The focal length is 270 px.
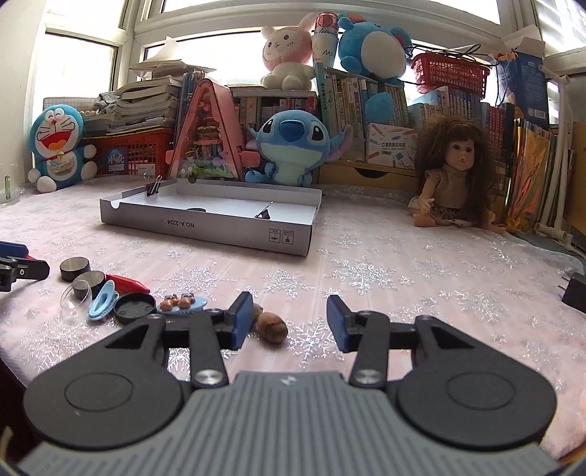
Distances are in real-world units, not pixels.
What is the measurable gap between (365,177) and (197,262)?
448 millimetres

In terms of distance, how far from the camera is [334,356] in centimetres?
15.7

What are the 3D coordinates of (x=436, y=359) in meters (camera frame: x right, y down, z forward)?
(0.037, 0.032, 0.057)

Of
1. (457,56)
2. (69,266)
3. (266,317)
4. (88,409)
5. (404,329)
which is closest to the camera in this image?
(88,409)

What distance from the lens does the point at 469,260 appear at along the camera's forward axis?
30.7 cm

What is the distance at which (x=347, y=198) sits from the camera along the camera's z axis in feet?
1.866

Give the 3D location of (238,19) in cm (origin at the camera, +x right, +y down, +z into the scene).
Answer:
(-16.9, -70.0, 67.9)

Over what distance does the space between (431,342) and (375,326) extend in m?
0.020

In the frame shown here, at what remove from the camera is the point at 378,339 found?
74mm

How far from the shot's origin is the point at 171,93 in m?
0.577

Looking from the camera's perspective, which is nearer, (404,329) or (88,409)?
(88,409)

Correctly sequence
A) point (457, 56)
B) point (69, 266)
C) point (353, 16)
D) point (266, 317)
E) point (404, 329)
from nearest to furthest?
point (404, 329), point (266, 317), point (69, 266), point (457, 56), point (353, 16)

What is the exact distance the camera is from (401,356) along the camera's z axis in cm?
14.8

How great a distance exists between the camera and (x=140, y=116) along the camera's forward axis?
58.1 cm

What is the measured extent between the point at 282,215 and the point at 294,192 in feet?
0.281

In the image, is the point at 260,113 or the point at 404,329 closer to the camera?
the point at 404,329

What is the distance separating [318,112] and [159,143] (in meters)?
0.398

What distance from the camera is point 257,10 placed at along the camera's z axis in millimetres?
650

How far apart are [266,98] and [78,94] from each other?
0.669 m

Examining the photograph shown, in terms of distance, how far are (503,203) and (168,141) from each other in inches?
33.76

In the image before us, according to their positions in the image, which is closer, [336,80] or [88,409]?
[88,409]

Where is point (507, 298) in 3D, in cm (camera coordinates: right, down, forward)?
(23.3, 6.9, 21.8)

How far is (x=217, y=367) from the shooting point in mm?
61
